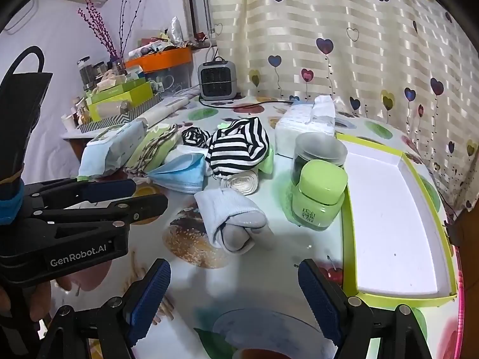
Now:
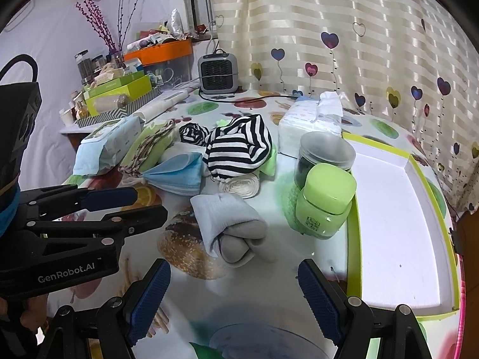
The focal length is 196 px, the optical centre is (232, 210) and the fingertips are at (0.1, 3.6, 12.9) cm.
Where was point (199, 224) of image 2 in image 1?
[202, 217]
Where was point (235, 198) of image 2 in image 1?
[236, 192]
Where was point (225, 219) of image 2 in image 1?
[227, 210]
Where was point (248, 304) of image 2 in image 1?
[249, 290]
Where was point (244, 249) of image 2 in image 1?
[245, 238]
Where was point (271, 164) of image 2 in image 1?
[269, 163]
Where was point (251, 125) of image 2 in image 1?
[249, 127]
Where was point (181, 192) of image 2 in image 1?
[185, 189]
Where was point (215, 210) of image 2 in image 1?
[217, 201]
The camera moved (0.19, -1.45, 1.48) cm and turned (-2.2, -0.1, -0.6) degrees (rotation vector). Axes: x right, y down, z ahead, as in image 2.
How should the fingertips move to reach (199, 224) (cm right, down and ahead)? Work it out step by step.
In image 1: (202, 217)
Lens distortion: small
Without the rotation = (202, 217) rotated by (2.2, 0.1, 0.6) degrees = (202, 209)
Disparity in y = 209 - 224 = -15 px
Pixels from centre = 209 - 210 = -1 px
Depth = (focal length * move down - pixels from centre * move ahead) / disparity = (196 * (-1.45) - (-1) * 1.48) / (-15) = (-284.2 - (-1.48)) / (-15) = -282.72 / (-15) = 18.8 cm
Right of the camera = (x - centre x) * depth / focal length = (199 - 232) * 18.8 / 196 = -3.2 cm
Down from the camera = (y - centre y) * depth / focal length = (224 - 210) * 18.8 / 196 = 1.3 cm
Offset = (right, down, depth) - fingertips = (-3.2, 1.3, 18.8) - (0.1, 3.6, 12.9) = (-3.3, -2.3, 5.9) cm
Between the fingers? no
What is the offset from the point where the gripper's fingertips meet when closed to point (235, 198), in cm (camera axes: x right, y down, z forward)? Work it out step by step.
In image 1: (236, 192)
Lens distortion: small
Without the rotation = (236, 192) rotated by (2.2, 0.1, 0.6) degrees = (237, 184)
Disparity in y = 184 - 198 = -14 px
Pixels from centre = 184 - 210 = -26 px
Depth = (focal length * move down - pixels from centre * move ahead) / disparity = (196 * (-1.45) - (-26) * 1.48) / (-14) = (-284.2 - (-38.48)) / (-14) = -245.72 / (-14) = 17.6 cm
Right of the camera = (x - centre x) * depth / focal length = (235 - 232) * 17.6 / 196 = 0.3 cm
Down from the camera = (y - centre y) * depth / focal length = (198 - 210) * 17.6 / 196 = -1.1 cm
Offset = (right, down, depth) - fingertips = (0.3, -1.1, 17.6) - (0.1, 3.6, 12.9) = (0.2, -4.7, 4.7) cm
Between the fingers? no
